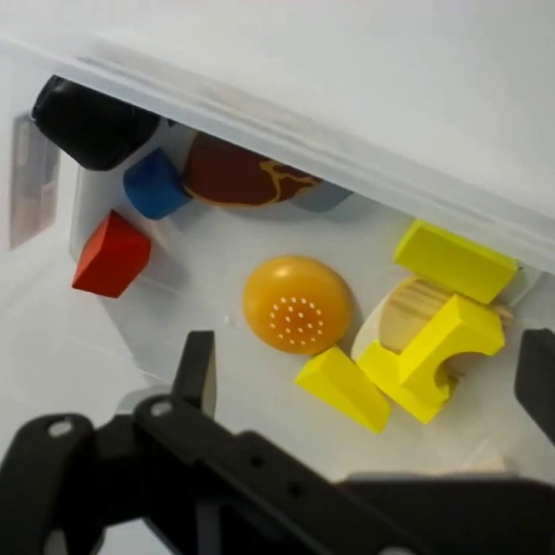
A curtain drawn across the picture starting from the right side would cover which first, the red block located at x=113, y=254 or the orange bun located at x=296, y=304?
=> The orange bun.
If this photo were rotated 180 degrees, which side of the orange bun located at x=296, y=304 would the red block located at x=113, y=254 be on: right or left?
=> Right.
